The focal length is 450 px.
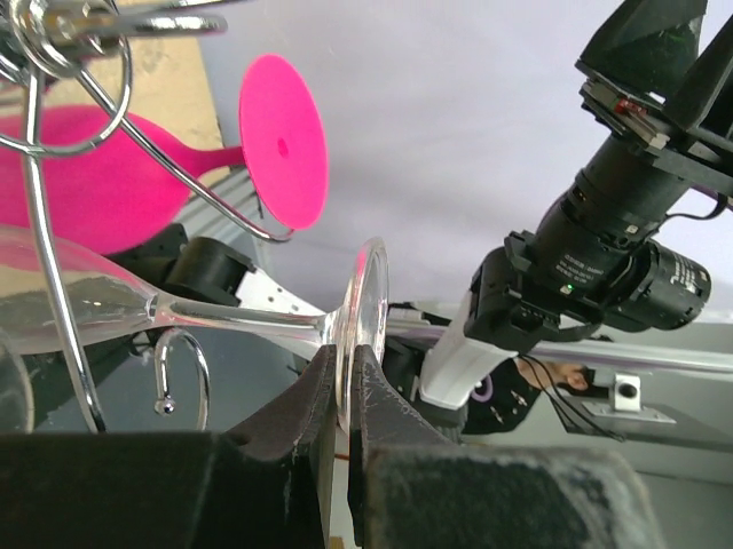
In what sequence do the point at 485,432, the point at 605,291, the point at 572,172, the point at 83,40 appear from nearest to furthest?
the point at 83,40, the point at 605,291, the point at 572,172, the point at 485,432

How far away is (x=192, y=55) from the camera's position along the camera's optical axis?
2.019 feet

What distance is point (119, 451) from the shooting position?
3.2cm

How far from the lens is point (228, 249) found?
1.578ft

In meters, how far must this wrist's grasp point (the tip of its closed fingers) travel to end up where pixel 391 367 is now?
0.419

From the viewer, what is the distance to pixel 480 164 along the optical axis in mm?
661

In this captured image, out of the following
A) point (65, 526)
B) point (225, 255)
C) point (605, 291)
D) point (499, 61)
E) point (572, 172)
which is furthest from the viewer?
point (572, 172)

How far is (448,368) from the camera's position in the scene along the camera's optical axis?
479mm

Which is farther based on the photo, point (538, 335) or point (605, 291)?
point (538, 335)

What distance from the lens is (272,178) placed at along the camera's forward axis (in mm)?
185

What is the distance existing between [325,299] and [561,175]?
0.477m

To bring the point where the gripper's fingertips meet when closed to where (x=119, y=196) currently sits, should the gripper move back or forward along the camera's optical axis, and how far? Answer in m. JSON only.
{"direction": "forward", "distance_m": 0.059}

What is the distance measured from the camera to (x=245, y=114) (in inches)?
6.72

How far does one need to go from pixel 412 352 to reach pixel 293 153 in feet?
1.324

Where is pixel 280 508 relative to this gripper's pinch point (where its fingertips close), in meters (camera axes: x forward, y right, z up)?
(-0.098, -0.002, -0.001)

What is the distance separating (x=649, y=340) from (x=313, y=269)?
60.8 centimetres

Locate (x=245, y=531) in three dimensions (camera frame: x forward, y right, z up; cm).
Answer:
(4.1, -1.2, -2.4)

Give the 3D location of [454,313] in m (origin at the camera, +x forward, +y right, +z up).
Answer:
(0.808, 0.148, -0.064)

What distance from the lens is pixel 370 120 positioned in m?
0.658

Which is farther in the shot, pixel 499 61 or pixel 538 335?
pixel 499 61

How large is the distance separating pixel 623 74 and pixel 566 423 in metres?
0.488

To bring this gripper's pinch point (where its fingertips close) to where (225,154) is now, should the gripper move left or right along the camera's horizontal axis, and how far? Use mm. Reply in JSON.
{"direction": "left", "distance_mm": 60}

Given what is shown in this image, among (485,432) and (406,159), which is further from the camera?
(485,432)

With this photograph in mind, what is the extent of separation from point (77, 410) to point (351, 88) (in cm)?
52.9

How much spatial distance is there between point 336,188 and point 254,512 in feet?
2.342

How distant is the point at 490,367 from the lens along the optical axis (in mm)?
451

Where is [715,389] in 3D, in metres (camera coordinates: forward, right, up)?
(2.051, 1.598, -0.517)
